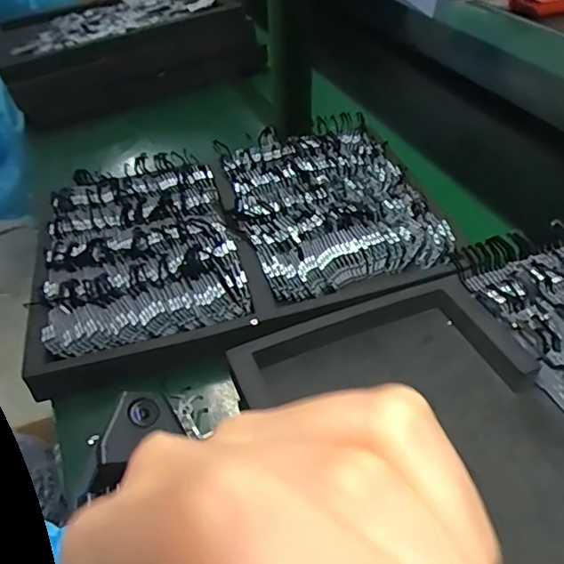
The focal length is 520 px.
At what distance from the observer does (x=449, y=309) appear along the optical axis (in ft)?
1.52

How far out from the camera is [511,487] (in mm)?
365

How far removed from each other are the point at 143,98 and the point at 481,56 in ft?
3.35

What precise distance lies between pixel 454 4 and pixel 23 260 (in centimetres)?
146.0

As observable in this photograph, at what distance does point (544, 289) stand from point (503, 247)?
0.07m

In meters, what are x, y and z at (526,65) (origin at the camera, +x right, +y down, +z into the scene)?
(0.687, -0.609, 1.451)

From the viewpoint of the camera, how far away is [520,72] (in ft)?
4.86

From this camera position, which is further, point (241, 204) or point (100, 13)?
point (100, 13)

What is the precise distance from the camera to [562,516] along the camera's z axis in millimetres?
348

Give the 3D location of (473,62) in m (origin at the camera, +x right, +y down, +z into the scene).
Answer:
(0.544, -0.622, 1.465)

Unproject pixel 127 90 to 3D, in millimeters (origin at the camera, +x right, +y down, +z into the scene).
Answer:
(-257, -320, 861)

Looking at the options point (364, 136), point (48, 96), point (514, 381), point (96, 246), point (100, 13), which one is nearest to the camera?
point (514, 381)

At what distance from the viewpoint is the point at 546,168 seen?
1.11 meters

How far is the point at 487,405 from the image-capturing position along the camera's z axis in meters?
0.41

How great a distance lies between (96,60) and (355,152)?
1.499 ft

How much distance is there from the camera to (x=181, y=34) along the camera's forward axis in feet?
2.86

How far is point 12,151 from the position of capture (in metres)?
1.21

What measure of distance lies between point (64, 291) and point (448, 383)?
0.36 m

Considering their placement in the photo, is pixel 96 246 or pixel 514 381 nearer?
pixel 514 381

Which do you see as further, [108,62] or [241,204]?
[108,62]

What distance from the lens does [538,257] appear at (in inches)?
19.40

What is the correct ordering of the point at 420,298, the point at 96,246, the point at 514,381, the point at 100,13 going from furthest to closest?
1. the point at 100,13
2. the point at 96,246
3. the point at 420,298
4. the point at 514,381

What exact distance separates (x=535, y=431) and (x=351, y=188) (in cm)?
31.6
